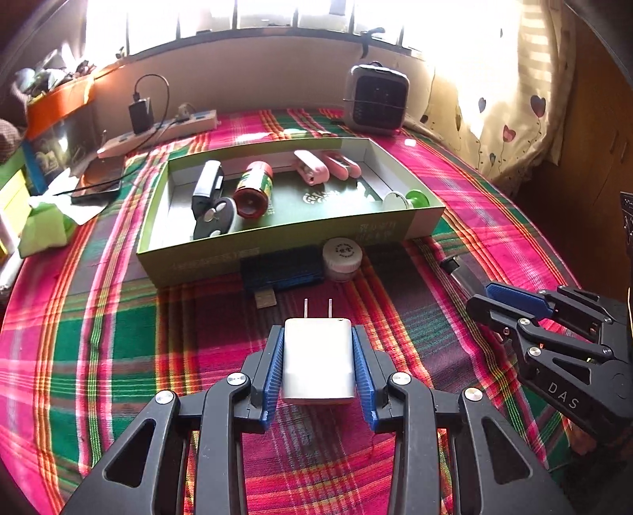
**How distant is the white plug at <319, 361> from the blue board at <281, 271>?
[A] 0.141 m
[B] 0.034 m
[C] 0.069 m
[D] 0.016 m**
[C]

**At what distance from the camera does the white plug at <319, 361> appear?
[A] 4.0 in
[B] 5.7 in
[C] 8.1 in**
[A]

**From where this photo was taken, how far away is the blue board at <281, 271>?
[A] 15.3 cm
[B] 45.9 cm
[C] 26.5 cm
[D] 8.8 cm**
[A]

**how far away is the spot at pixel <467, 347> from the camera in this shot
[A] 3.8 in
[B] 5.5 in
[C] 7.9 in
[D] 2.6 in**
[B]

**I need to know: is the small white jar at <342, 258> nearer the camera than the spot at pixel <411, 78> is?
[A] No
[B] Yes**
[B]

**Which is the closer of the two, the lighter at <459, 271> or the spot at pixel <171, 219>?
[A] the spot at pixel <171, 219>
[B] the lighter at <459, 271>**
[B]

